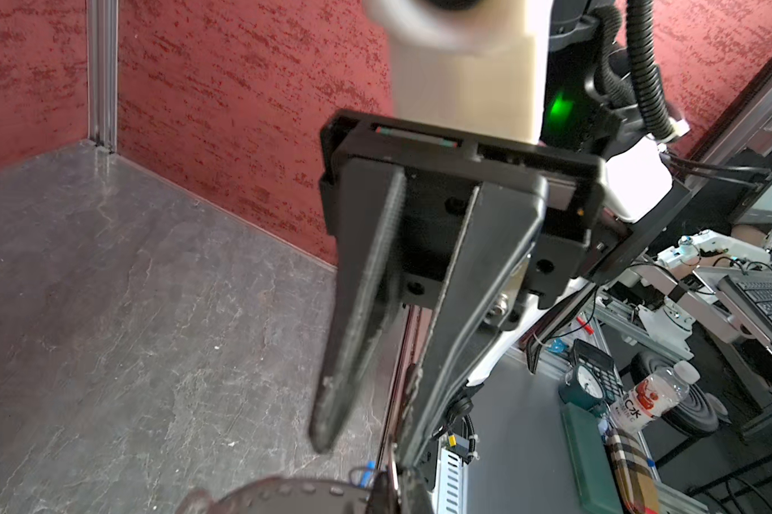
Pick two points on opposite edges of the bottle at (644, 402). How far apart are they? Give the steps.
Real span ~ 18.0 cm
Endpoints: (615, 424), (693, 367)
Span in the image = sqrt((693 - 615)**2 + (424 - 367)**2) = 97 px
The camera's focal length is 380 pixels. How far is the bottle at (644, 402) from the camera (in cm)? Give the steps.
Distance = focal length * real span / span in the image = 380 * 18.0 / 97 = 70.5 cm
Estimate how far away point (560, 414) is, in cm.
78.8
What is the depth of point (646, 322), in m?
1.260
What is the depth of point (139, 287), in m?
0.572
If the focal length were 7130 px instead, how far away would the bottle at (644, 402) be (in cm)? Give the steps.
Distance = focal length * real span / span in the image = 7130 * 18.0 / 97 = 1323.1 cm
